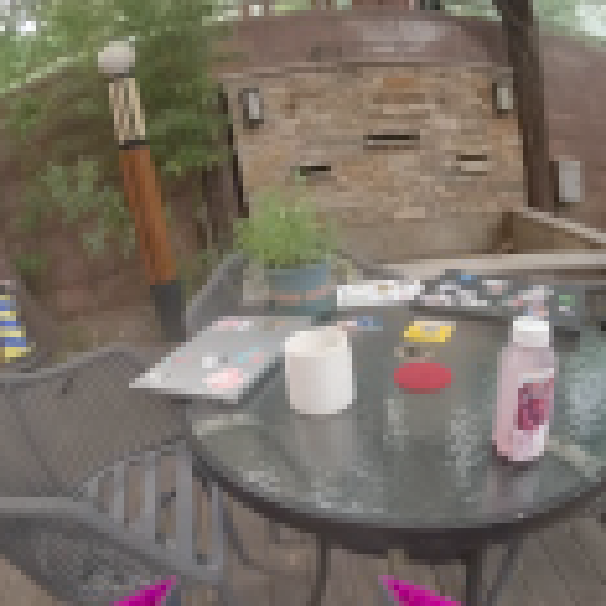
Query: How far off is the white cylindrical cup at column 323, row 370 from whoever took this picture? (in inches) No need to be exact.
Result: Approx. 23 inches
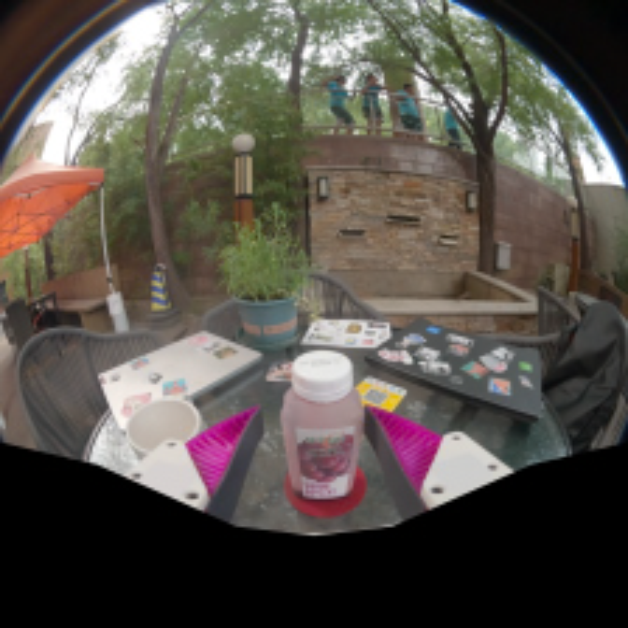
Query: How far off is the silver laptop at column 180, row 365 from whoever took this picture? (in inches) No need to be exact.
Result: Approx. 17 inches
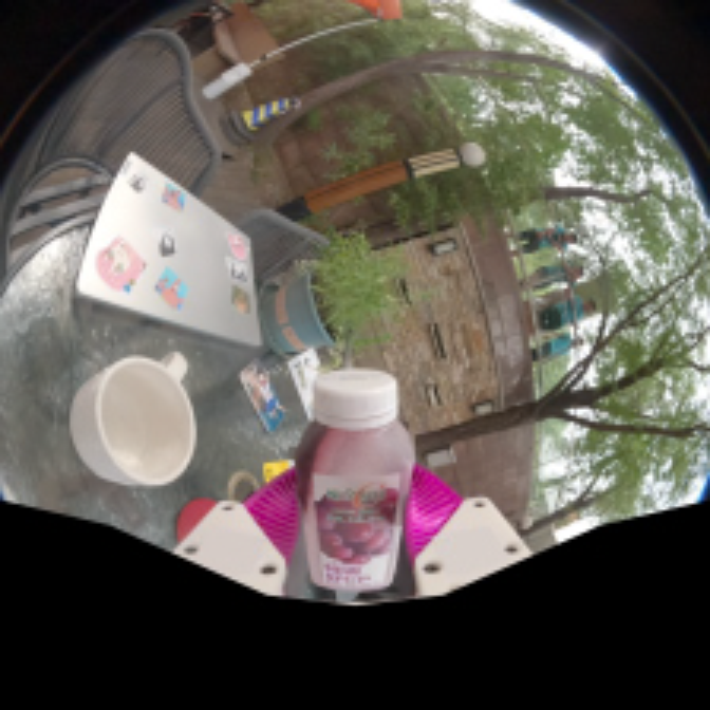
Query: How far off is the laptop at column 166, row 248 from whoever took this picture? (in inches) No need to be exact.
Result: Approx. 11 inches
